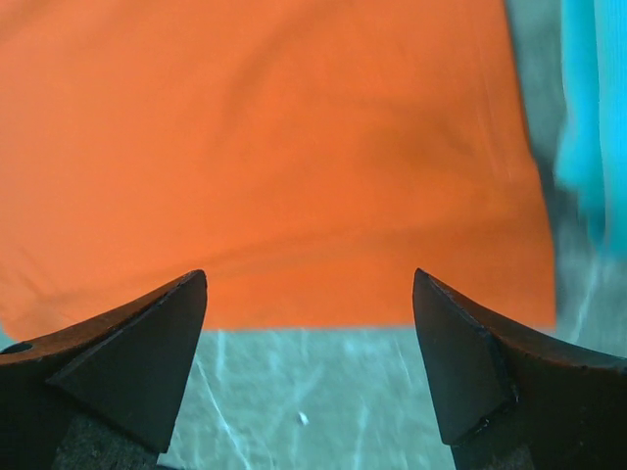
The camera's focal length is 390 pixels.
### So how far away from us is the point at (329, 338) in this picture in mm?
262 mm, roughly.

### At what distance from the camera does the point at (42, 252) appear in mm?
Looks like 405 mm.

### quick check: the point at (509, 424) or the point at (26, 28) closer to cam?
Closer: the point at (509, 424)

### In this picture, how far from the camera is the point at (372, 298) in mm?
Estimated at 240 mm.

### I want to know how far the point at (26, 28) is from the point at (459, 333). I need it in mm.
About 424 mm.

